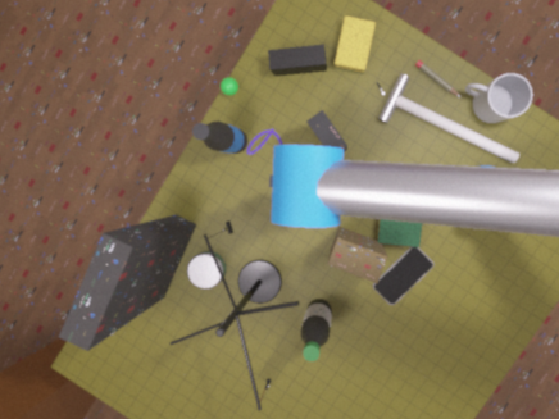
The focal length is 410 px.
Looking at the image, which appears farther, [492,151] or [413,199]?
[492,151]

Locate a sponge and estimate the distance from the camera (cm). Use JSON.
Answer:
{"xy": [354, 45], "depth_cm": 87.0}

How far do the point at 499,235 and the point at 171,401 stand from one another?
886 mm

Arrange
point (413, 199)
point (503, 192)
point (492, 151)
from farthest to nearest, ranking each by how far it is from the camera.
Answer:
point (492, 151) > point (413, 199) > point (503, 192)

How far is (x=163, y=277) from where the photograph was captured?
37.48 inches

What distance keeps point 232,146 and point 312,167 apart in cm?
47.2

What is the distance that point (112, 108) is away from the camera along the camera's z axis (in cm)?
170.1

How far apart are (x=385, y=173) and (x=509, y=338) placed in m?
0.752

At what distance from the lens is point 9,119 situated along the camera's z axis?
5.820 feet

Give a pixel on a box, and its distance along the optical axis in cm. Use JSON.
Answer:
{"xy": [326, 131], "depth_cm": 76.9}

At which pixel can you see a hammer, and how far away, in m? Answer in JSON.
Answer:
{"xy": [439, 121], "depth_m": 0.869}

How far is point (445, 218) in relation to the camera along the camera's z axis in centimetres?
37.7

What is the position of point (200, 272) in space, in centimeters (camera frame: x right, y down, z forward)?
(-17.8, 14.4, 97.9)

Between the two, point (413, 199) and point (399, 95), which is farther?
point (399, 95)

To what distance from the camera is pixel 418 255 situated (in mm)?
920

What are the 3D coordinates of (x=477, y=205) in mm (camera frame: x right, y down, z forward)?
(181, -3, 356)

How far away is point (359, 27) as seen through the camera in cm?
86.5

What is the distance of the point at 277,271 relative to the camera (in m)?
0.973

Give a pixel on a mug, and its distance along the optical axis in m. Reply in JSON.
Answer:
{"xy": [503, 98], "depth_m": 0.861}

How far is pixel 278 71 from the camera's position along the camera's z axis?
897 mm

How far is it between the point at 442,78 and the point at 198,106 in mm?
1037
